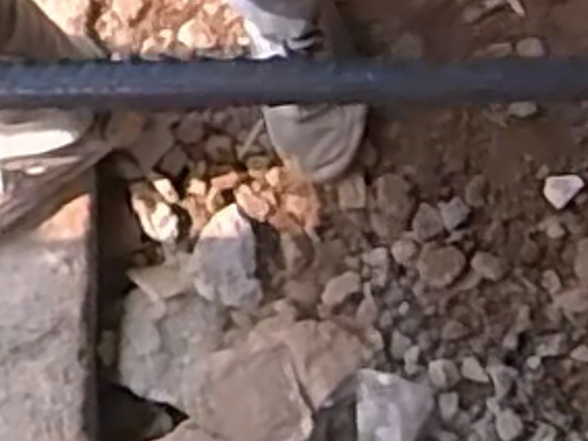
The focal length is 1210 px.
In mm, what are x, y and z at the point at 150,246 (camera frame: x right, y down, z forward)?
(-141, 24, 1229)

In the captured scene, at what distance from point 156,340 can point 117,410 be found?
0.292 feet

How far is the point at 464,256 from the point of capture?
120.9 centimetres

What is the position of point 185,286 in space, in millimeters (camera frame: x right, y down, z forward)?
(-103, 62, 1205)

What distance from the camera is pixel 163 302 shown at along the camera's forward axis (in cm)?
120.4

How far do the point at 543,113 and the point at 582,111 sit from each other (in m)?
0.042

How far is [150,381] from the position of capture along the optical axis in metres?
1.197

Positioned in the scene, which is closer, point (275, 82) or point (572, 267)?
point (275, 82)

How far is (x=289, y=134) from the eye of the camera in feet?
3.898

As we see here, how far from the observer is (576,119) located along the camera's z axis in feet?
4.030

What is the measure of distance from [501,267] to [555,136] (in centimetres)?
14.8

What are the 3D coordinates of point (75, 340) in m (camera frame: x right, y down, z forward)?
(-0.200, 0.109, 1.159)

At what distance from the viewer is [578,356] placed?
1.199m

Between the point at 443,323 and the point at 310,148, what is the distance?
0.218 metres

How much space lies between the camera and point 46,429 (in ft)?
3.780

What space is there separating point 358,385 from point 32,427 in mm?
302

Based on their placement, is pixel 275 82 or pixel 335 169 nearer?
pixel 275 82

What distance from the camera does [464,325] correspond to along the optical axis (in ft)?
3.964

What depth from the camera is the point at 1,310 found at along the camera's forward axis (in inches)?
46.23

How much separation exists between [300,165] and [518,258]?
0.783 feet
